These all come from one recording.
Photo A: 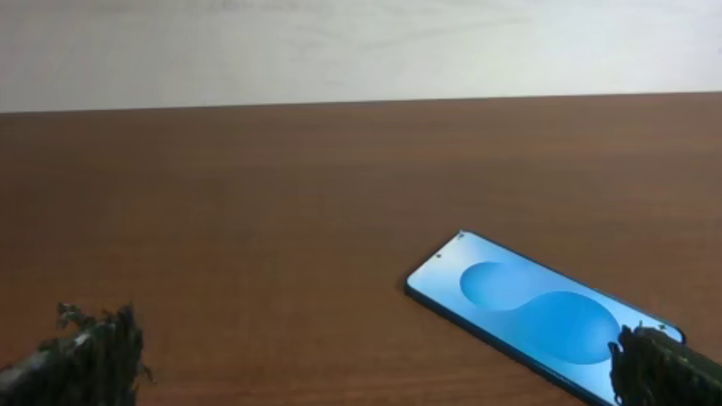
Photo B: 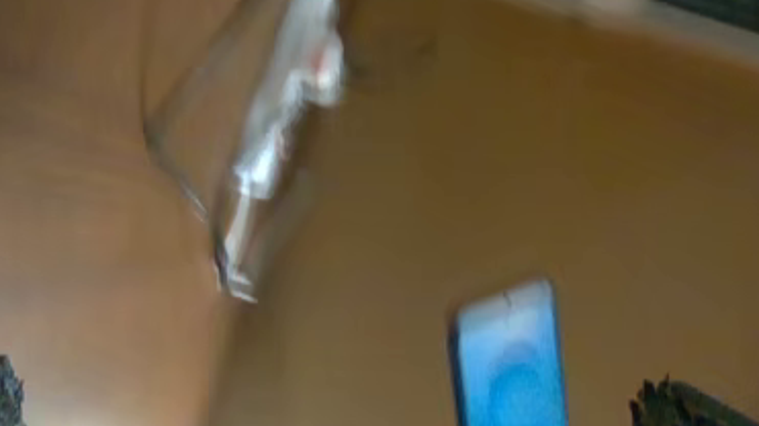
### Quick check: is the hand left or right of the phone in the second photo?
Left

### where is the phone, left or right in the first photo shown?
Right

